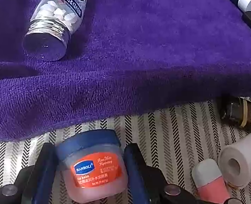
* **camera depth of the blue-lidded balm jar at (92, 167) (millimeters):** 102
* **est. distance the blue-lidded balm jar at (92, 167) to the spot at pixel (53, 201) (millimeters):** 34
* **range to the spot at pixel (177, 164) (millimeters):** 130
* **the spot at pixel (103, 0) distance from lens (millimeters):** 190
* **viewer distance to the spot at pixel (98, 4) (millimeters):** 186
